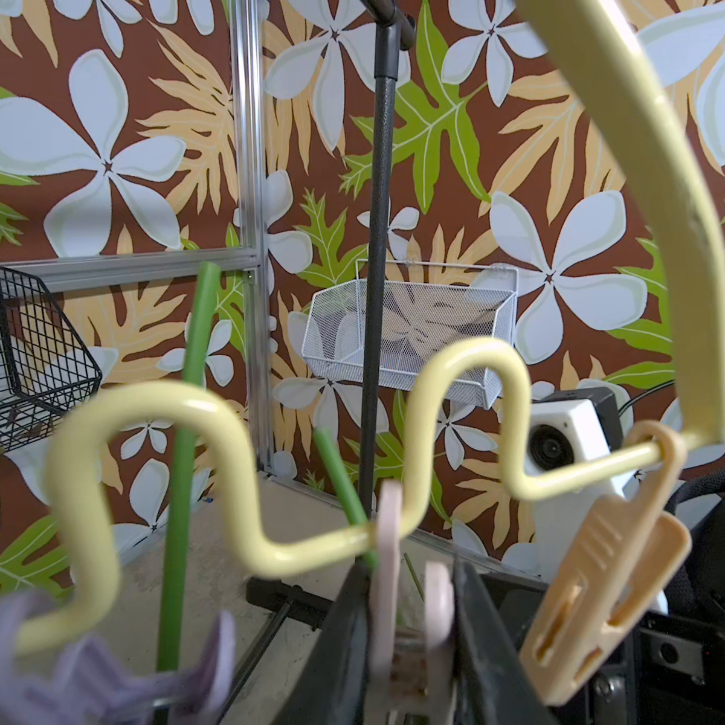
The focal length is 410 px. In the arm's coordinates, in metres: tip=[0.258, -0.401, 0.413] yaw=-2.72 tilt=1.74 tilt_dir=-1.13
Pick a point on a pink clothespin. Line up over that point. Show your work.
Pink clothespin: pixel (388, 553)
Where the gripper would land: (416, 586)
Gap right in the image ~ -0.006 m
Gap up in the image ~ -0.011 m (as if seen from straight overhead; perspective puts the point's pixel above the landing spot)
Image right, in the arm's axes = (cos(yaw), sin(yaw)) = (cos(-2.72), sin(-2.72)) = (-0.912, -0.409)
Image up, in the arm's axes = (-sin(yaw), cos(yaw)) = (0.409, -0.912)
Move = gap right * image right + gap up * image up = -0.006 * (-0.912, -0.409) + (-0.011) * (0.409, -0.912) = (0.001, 0.012) m
New position = tip + move = (0.258, -0.401) + (0.001, 0.012) = (0.259, -0.389) m
Length of the move = sqrt(0.001**2 + 0.012**2) = 0.012 m
Already lined up (within 0.02 m)? 0.012 < 0.02, so yes
